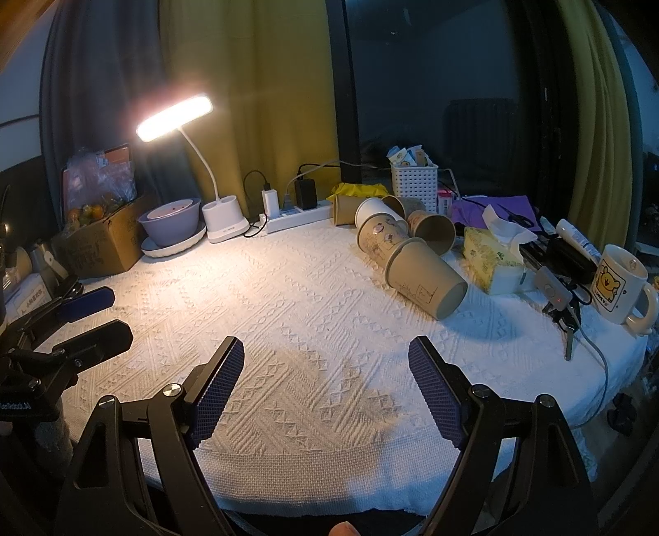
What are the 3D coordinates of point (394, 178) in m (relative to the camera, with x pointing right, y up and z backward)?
(0.154, 0.207, -0.533)

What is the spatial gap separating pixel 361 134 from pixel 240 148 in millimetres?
311

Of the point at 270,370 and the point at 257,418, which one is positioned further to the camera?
the point at 270,370

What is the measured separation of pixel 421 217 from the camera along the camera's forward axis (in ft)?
1.21

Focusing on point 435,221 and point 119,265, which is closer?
point 435,221

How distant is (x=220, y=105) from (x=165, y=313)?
0.44 meters

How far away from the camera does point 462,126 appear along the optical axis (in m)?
0.65

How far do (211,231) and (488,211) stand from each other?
0.57 meters

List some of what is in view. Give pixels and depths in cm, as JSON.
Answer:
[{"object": "tissue box", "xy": [491, 264], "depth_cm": 27.4}, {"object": "toppled paper cup", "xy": [426, 280], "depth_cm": 25.8}, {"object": "tablecloth", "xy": [313, 330], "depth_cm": 28.4}]

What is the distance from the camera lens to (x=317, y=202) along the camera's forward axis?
0.61m

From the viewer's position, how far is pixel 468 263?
1.162 feet

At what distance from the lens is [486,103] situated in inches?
24.56

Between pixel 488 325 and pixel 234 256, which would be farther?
pixel 234 256

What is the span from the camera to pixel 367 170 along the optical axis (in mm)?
610

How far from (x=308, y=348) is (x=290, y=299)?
9.2cm

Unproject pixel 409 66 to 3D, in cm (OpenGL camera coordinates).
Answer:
(23.7, 58.1, -52.2)

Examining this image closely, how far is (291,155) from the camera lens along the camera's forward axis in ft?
1.78

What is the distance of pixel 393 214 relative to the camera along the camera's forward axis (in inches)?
16.61
